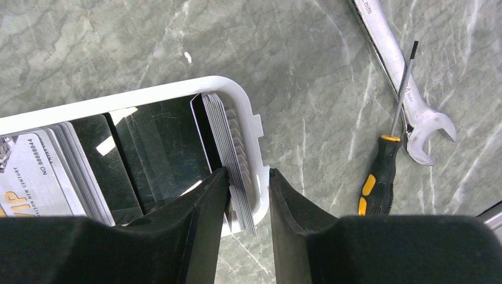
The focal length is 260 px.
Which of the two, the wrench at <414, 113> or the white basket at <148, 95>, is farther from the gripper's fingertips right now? wrench
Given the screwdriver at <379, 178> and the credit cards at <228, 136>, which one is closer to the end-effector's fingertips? credit cards
